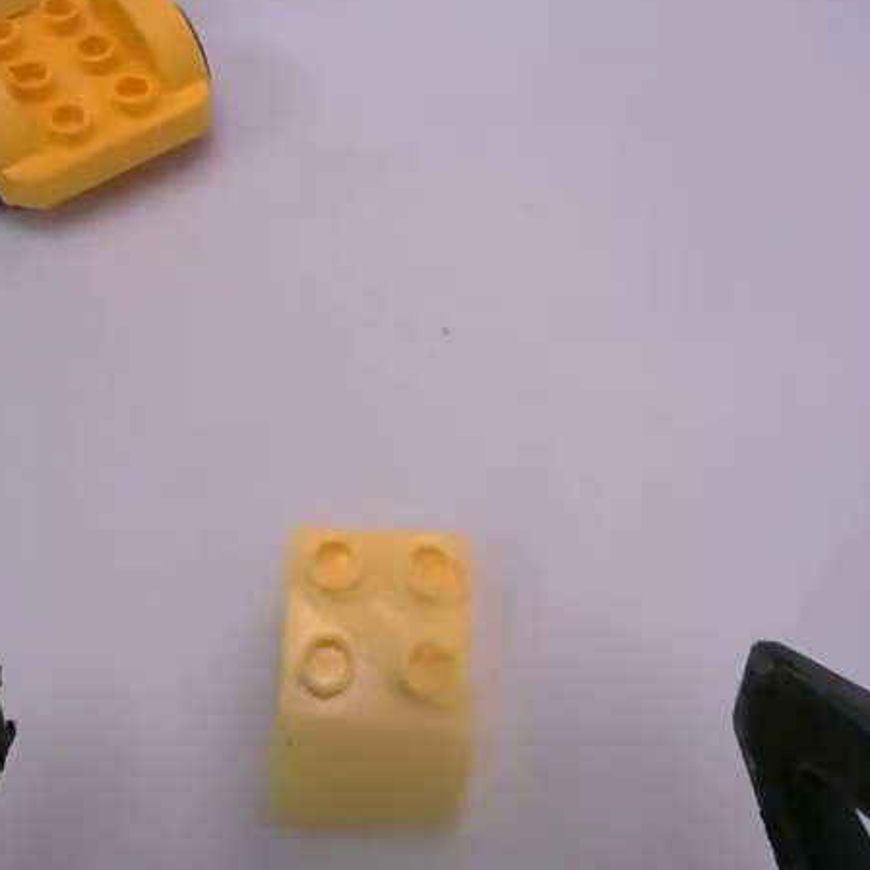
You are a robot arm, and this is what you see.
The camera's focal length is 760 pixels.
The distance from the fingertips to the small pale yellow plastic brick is 1 inch.
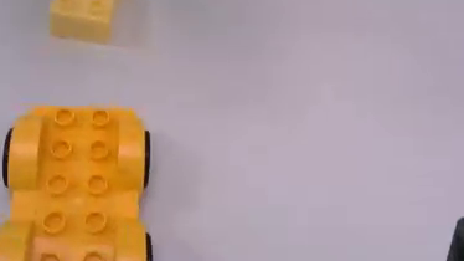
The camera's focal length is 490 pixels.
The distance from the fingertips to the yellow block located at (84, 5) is 8 inches.
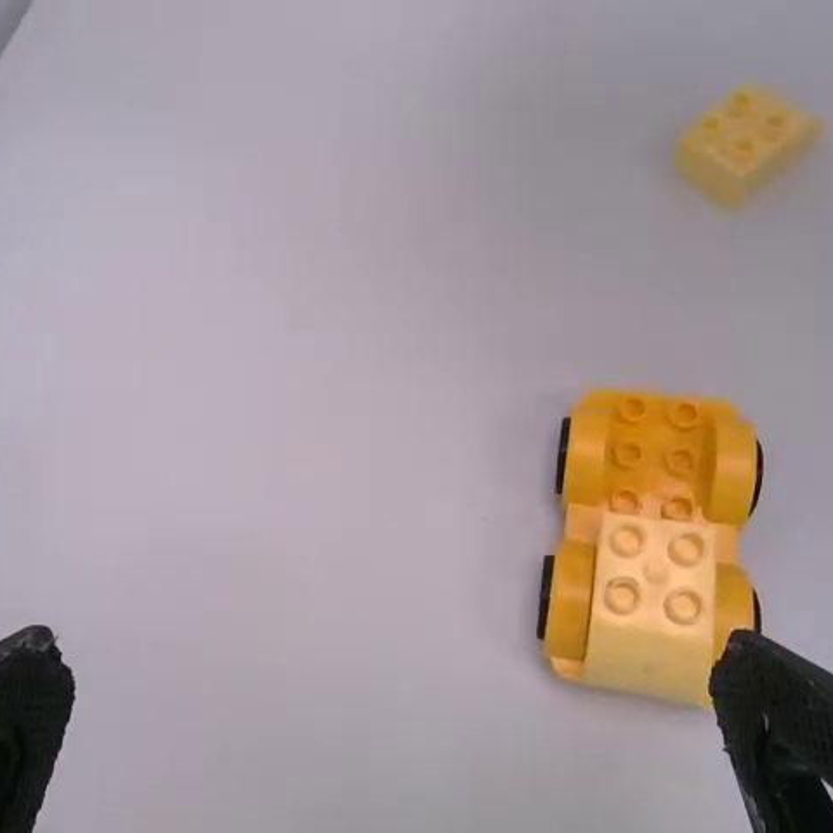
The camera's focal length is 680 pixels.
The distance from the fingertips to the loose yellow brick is 10 inches.
